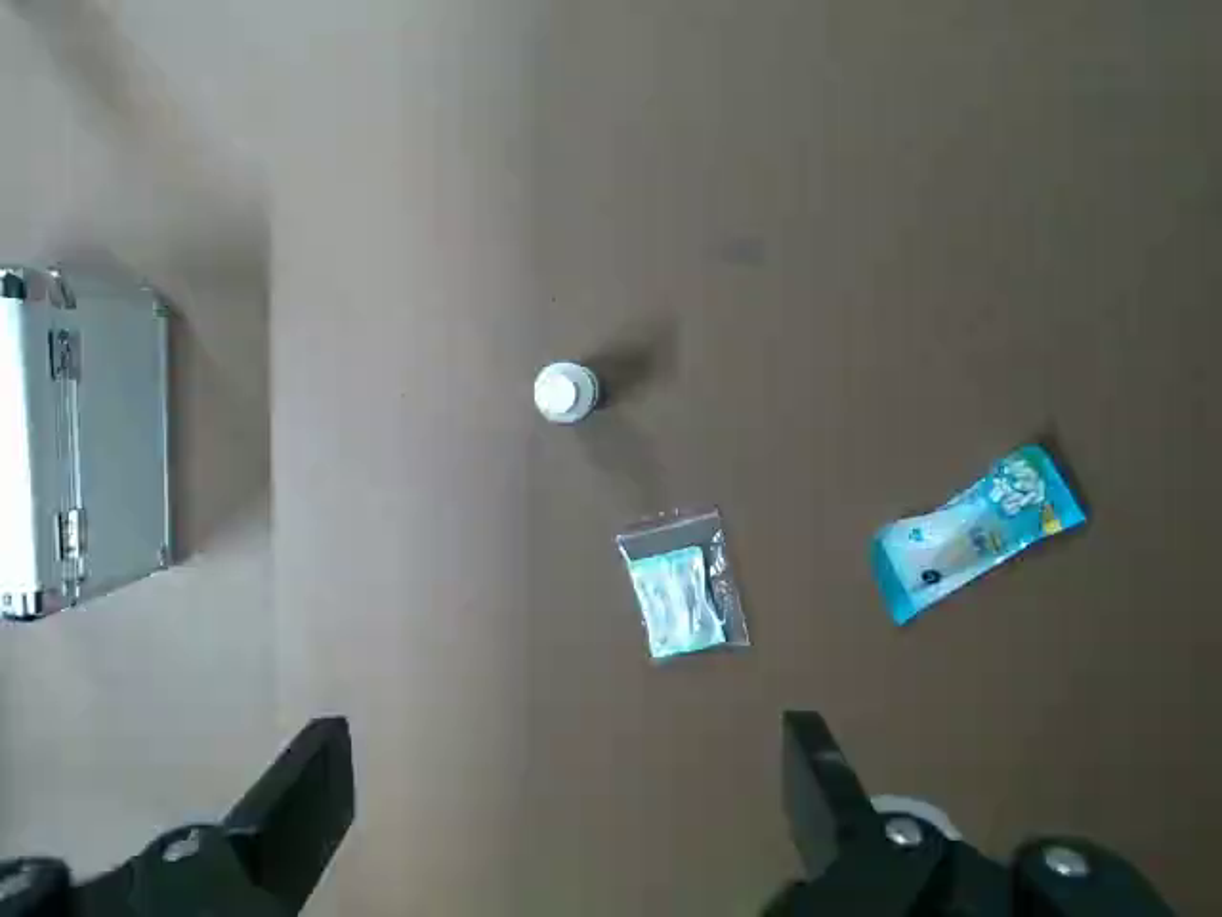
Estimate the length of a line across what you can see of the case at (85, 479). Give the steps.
Real span ≈ 24.8 cm
Opposite edges: (85, 274), (85, 600)
Apparent span = 600 - 274 = 326 px
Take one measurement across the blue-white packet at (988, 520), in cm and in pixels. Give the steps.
Real span ≈ 16.5 cm
Opposite edges: (879, 581), (1062, 479)
Apparent span = √((1062 - 879)² + (581 - 479)²) = 210 px
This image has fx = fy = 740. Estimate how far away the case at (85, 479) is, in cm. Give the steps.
Distance from the camera = focal length × real span / apparent span = 740 × 24.8 / 326 = 56.3 cm
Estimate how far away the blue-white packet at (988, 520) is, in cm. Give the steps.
Distance from the camera = focal length × real span / apparent span = 740 × 16.5 / 210 = 58.1 cm
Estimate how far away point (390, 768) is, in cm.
67.6
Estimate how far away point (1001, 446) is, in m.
0.605
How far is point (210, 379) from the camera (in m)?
0.648
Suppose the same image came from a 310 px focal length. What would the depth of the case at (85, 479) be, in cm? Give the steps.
Distance from the camera = focal length × real span / apparent span = 310 × 24.8 / 326 = 23.6 cm
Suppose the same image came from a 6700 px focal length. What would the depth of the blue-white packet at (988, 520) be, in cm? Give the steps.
Distance from the camera = focal length × real span / apparent span = 6700 × 16.5 / 210 = 526.4 cm
